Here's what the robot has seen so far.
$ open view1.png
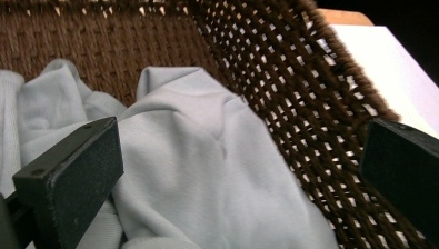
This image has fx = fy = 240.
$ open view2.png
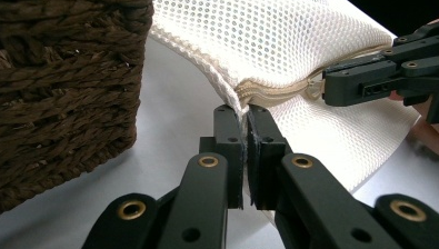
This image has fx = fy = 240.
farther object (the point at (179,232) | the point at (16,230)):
point at (16,230)
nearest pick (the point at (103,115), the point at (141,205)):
point at (141,205)
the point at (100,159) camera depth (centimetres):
10.6
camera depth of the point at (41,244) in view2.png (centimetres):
8.9
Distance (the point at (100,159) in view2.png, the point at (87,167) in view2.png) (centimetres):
0.6
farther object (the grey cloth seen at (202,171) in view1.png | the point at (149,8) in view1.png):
point at (149,8) in view1.png
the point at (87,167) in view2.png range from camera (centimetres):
10.2
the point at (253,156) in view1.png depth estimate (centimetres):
14.8
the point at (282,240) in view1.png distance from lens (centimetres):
12.2
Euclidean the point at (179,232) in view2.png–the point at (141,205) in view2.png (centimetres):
1.4
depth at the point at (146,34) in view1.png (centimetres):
25.2
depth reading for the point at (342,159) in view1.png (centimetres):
16.2
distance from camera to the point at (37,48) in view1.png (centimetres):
20.1
